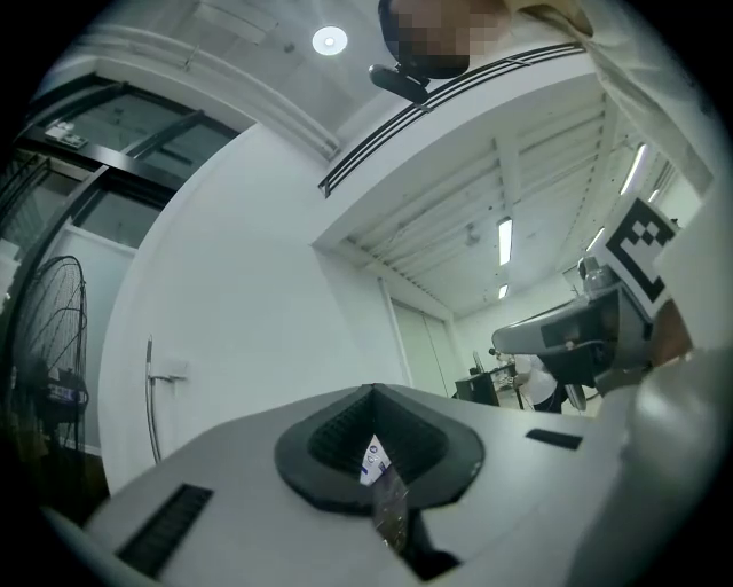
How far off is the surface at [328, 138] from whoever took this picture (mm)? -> About 2521 mm from the camera.
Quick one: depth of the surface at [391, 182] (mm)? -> I'd estimate 1203 mm.
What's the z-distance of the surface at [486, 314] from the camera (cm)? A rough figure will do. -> 466 cm or so.
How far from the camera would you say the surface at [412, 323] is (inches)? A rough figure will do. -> Depth: 122 in.
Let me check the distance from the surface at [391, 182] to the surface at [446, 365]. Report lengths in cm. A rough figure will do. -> 381 cm
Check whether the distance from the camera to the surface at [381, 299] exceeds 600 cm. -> no
